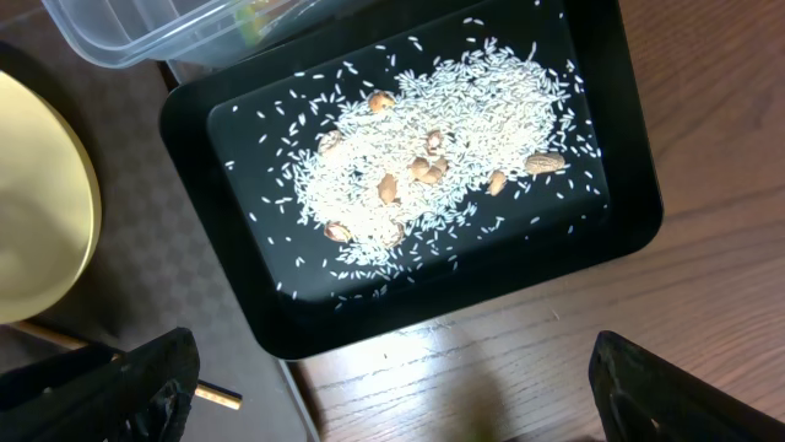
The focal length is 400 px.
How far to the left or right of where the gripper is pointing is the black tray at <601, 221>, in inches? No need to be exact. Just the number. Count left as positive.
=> -6
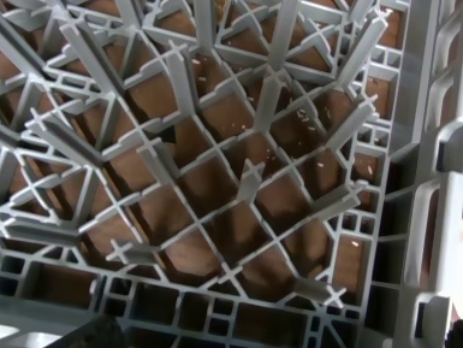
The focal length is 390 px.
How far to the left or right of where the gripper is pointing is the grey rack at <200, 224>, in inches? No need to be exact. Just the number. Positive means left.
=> 2
